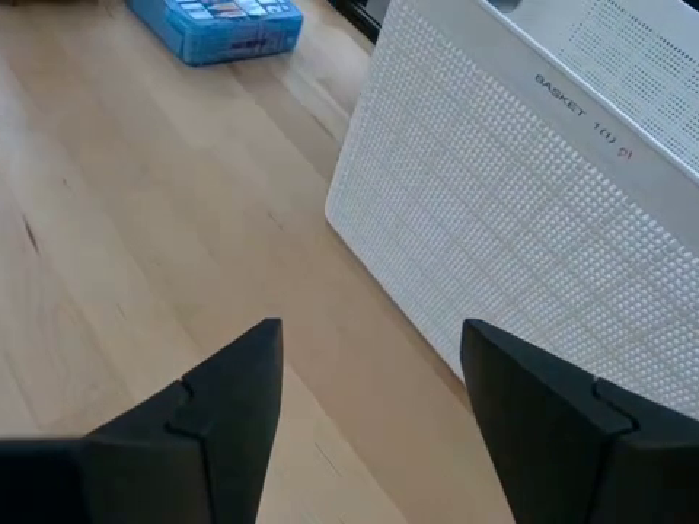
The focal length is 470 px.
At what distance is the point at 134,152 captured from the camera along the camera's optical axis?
0.382 m

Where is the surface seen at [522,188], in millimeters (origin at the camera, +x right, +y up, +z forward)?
(91, 39, 253)

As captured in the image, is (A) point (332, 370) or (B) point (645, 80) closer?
(A) point (332, 370)

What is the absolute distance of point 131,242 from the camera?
0.333 meters

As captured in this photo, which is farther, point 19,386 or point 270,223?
point 270,223

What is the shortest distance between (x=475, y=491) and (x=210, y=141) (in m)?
0.350

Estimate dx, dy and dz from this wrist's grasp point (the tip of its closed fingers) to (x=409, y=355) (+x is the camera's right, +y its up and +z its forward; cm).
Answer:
(3.8, -5.3, 25.3)

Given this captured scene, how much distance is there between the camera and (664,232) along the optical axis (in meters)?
0.211

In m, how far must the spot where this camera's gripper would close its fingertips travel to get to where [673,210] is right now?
0.167

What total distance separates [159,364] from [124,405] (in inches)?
1.21

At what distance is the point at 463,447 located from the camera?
0.333 meters

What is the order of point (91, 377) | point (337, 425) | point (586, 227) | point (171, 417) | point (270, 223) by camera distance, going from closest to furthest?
point (171, 417) → point (586, 227) → point (91, 377) → point (337, 425) → point (270, 223)

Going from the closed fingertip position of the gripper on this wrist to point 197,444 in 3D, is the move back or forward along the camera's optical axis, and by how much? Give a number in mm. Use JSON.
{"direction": "back", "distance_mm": 54}

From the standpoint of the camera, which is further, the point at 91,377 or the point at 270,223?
the point at 270,223

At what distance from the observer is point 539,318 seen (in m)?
0.279

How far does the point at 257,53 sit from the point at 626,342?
45.7 cm

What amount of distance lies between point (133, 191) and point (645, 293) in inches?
13.47

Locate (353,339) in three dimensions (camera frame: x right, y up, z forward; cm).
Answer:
(0.2, -5.8, 35.2)

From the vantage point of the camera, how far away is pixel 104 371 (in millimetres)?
276

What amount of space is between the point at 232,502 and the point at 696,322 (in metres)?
0.229

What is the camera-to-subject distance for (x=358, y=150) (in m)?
0.333

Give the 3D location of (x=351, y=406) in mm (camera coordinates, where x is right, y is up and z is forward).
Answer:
(1, -98, 321)

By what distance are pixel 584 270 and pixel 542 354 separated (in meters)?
0.181

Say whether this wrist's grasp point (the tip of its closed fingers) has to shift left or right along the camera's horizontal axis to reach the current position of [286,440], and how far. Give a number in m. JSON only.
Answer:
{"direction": "left", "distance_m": 0.047}

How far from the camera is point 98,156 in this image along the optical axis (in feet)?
1.200

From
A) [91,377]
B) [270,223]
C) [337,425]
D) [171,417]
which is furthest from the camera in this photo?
[270,223]

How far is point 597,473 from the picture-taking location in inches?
2.50
